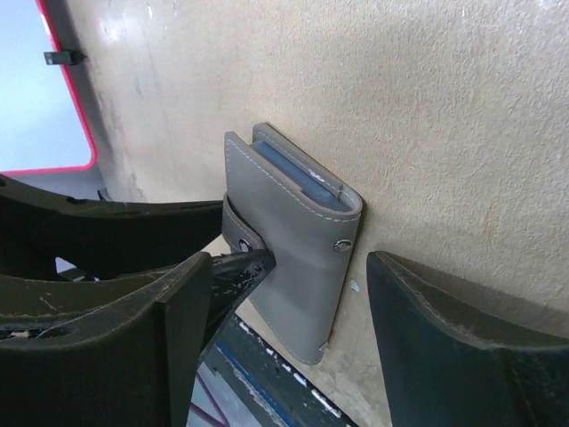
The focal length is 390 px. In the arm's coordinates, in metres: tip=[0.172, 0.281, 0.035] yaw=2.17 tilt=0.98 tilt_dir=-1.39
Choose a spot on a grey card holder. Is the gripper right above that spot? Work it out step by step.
Grey card holder: pixel (292, 208)
Going straight down, the gripper lands at: (314, 248)
Error right in the picture ≈ -0.013 m
Error up in the picture ≈ 0.013 m
Picture right, in the arm's axes = (cos(yaw), sin(yaw)) = (cos(2.17), sin(2.17)) = (-0.564, 0.826)
Picture up, in the arm's axes = (-sin(yaw), cos(yaw)) = (-0.826, -0.564)
Move = error right · picture right + error up · picture up = -0.013 · (-0.564, 0.826) + 0.013 · (-0.826, -0.564) = (-0.003, -0.018) m
New position = tip + move = (0.172, 0.281) + (-0.003, -0.018) = (0.169, 0.263) m
Distance to move = √((-0.003)² + (-0.018)²) = 0.018 m
Lined up (within 0.02 m)? 0.018 < 0.02, so yes
